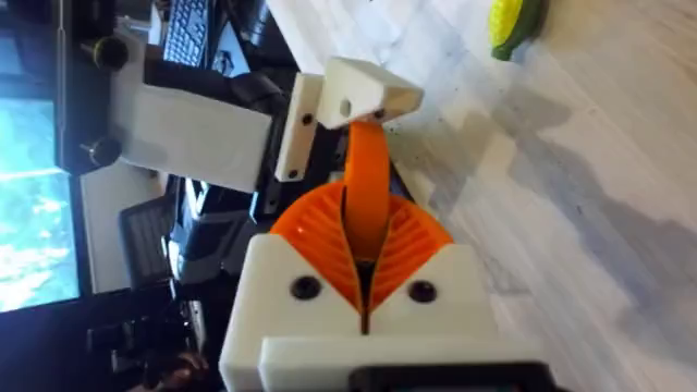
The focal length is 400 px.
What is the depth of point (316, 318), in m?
0.126
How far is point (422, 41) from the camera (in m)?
0.408
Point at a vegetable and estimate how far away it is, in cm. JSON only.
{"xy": [513, 25], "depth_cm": 29.9}
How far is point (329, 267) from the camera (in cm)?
15.1
